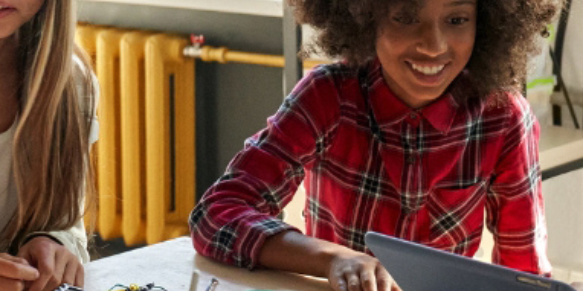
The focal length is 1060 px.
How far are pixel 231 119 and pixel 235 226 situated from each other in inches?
57.0

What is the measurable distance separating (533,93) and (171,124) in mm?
1030

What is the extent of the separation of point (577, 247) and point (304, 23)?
3.55 ft

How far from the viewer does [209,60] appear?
2.74 m

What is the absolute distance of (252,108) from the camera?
2799mm

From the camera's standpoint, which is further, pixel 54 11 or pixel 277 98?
pixel 277 98

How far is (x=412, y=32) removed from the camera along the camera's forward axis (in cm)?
155

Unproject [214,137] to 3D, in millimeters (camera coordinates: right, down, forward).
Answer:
(-210, -21, 2901)

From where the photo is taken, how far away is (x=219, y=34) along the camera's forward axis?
279cm

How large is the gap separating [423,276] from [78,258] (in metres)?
0.59

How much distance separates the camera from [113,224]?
2947 mm

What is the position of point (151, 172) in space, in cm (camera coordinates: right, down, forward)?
(-37, 7, 279)

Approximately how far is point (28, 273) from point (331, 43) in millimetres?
654

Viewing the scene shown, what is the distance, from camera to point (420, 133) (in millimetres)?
1597

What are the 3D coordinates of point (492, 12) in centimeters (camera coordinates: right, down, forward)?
(31, -21, 163)

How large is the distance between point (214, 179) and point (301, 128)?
1.38m

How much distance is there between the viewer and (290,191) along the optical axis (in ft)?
5.17

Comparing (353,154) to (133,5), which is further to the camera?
(133,5)

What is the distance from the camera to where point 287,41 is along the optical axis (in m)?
2.13

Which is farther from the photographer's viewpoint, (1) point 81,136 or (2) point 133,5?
(2) point 133,5

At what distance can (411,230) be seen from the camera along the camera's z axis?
162 centimetres
